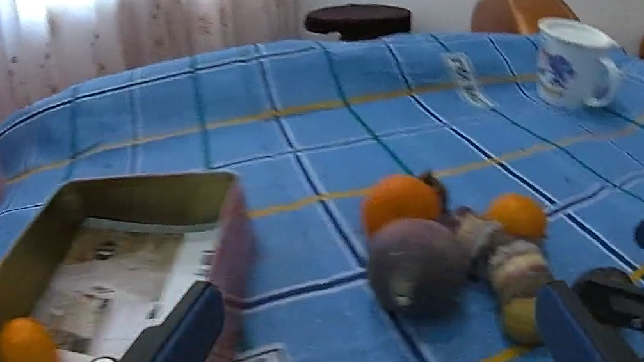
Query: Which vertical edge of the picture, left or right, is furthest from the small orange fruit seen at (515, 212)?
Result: left
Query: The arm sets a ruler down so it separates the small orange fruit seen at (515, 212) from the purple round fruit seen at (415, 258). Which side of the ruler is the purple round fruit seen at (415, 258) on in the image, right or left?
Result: left
